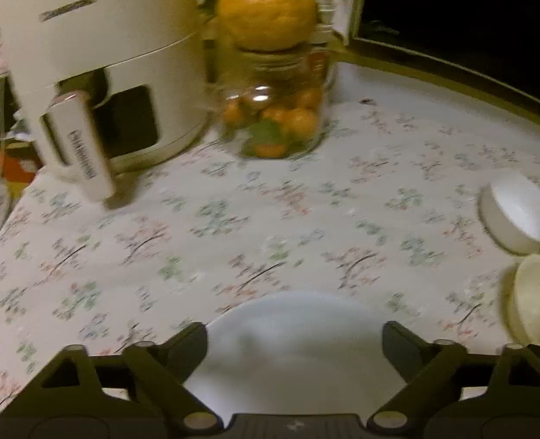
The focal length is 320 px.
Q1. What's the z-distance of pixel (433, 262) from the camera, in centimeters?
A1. About 29.1 cm

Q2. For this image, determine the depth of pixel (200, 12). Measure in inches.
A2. About 12.0 in

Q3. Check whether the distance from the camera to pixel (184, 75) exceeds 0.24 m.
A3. Yes

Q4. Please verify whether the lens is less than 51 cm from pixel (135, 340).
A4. Yes

